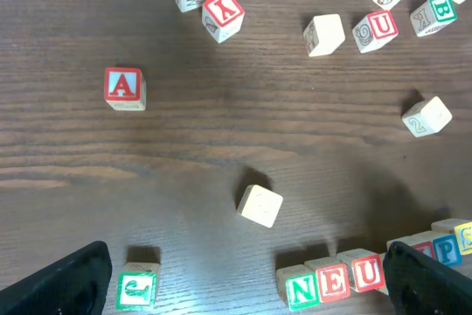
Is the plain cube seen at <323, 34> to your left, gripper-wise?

no

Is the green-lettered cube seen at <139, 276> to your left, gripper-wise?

yes

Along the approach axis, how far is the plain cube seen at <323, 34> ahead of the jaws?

24.4 cm

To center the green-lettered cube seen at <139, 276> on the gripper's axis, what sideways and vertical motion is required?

8.6 cm to the left and 11.6 cm down

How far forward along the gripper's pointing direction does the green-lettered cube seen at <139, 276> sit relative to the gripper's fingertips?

9.4 cm

